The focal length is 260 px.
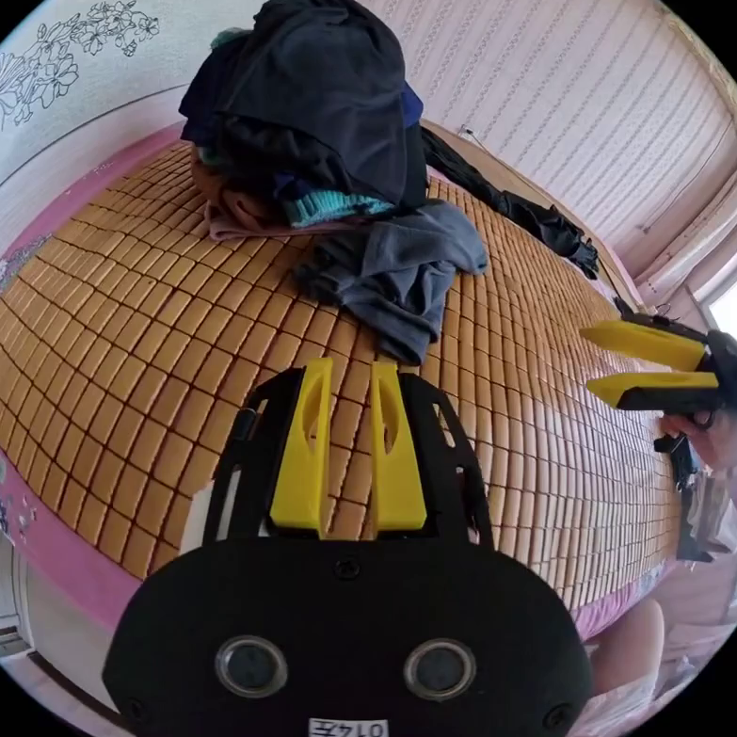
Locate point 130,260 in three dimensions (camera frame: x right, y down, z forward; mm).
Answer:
(-231, -103, 179)

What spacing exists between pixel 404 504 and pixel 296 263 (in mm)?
235

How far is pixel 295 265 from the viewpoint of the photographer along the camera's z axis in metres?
0.237

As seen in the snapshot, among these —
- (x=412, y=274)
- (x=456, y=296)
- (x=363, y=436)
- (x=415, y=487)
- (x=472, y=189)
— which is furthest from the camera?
(x=472, y=189)

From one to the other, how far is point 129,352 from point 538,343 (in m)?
0.446

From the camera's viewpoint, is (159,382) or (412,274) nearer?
(159,382)

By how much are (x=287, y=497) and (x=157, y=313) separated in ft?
0.655

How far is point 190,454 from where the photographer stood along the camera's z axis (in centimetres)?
14.2

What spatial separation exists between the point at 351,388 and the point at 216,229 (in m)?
0.206

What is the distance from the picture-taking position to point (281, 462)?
0.072 metres

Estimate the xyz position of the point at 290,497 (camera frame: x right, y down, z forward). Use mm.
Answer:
(-21, 34, 64)

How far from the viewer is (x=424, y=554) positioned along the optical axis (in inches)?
1.93

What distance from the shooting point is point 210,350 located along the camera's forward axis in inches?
6.91

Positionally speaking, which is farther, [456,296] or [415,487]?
[456,296]

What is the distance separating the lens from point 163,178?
0.242m

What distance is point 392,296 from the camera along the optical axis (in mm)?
227

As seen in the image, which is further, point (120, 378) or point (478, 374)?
point (478, 374)

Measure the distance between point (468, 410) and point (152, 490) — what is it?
25.0 centimetres

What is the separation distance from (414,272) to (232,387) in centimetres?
18.3

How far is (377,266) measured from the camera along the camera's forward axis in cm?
22.0

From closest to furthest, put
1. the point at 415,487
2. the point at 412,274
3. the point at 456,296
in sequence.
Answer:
the point at 415,487 < the point at 412,274 < the point at 456,296

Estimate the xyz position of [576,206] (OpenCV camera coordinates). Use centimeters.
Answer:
(133.5, -100.4, 118.1)

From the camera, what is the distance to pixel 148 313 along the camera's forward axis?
168 mm
